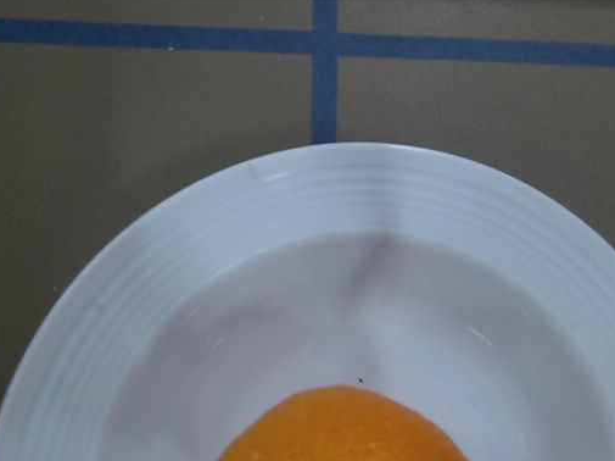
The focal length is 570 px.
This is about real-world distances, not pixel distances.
- Tell me the distance between the spot at (261,283) and the spot at (87,26). No need to be exact.
- 12 centimeters
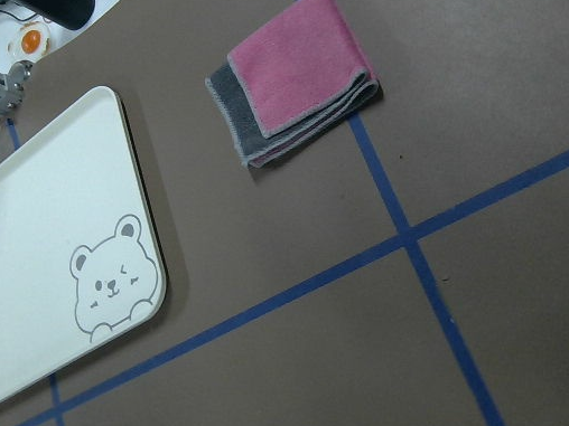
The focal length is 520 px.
- Tell me the distance between the spot at (102,395) and the spot at (342,209). No need to be exact.
- 29 centimeters
